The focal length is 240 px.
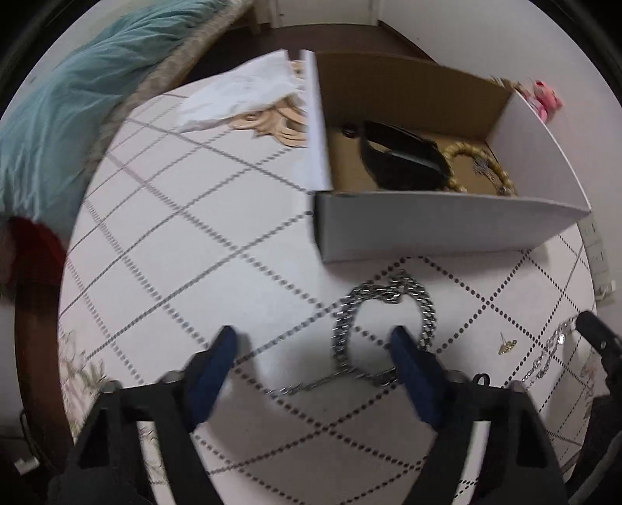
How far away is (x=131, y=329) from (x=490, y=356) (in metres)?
0.24

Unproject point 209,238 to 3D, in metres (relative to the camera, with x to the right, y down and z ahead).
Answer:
(-0.066, -0.016, 0.143)

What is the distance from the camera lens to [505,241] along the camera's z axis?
0.11 m

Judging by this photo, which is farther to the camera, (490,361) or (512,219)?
(490,361)

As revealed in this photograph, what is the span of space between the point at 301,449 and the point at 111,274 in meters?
0.18

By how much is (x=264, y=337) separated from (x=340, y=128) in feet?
0.52

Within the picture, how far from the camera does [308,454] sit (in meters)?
0.10

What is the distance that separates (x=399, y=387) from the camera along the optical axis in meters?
0.11

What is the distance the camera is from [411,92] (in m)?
0.13

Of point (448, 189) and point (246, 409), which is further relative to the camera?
point (448, 189)

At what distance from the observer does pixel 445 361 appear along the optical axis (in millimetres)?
113

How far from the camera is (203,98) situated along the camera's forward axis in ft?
0.62

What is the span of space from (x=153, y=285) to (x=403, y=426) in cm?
17.7

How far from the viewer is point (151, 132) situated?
7.43 inches

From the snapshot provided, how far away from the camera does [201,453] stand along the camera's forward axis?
9.9cm

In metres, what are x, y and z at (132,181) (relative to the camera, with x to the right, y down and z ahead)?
(-0.169, -0.078, 0.166)
